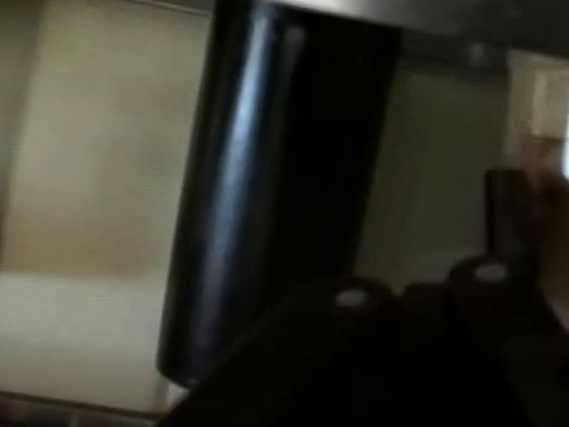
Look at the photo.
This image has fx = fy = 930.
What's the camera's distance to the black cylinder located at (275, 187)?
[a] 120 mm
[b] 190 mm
[b]
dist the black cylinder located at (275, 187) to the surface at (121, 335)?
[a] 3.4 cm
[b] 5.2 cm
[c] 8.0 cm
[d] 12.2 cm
[c]
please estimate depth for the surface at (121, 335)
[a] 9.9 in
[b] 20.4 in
[a]
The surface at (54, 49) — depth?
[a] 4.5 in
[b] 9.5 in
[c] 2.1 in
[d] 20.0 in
[b]
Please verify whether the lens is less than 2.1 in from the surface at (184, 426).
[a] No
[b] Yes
[a]
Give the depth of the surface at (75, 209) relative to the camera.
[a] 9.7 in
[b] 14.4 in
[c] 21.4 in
[a]
